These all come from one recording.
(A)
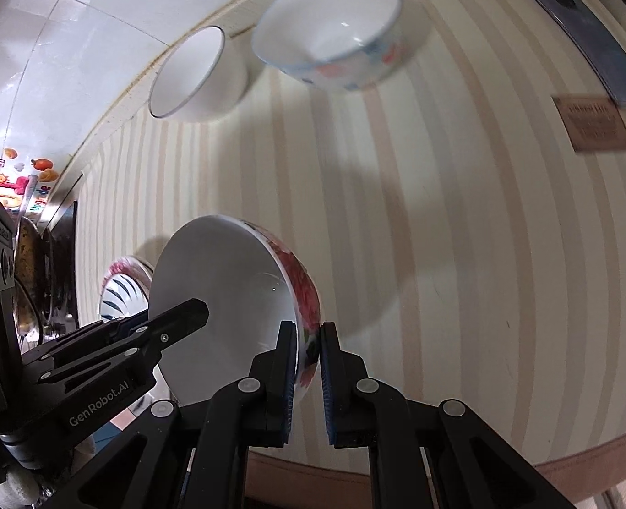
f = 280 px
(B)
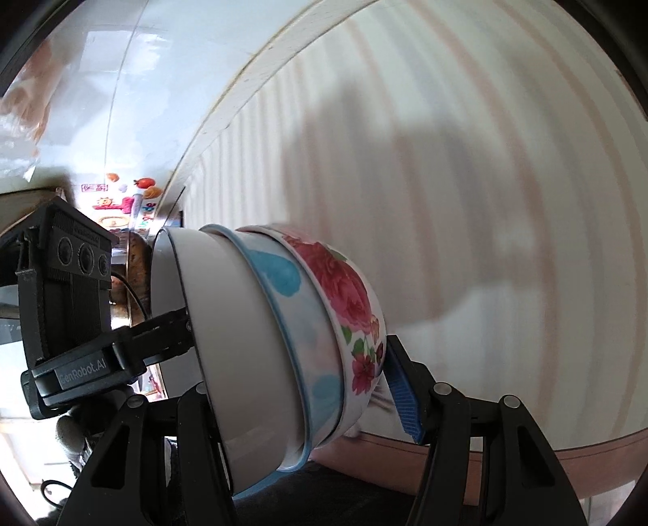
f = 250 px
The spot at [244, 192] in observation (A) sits 24 cm from the camera.
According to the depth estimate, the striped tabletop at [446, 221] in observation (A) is 17 cm from the camera.
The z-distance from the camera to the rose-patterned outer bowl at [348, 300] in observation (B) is 9 cm.
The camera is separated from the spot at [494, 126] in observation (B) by 12 cm.
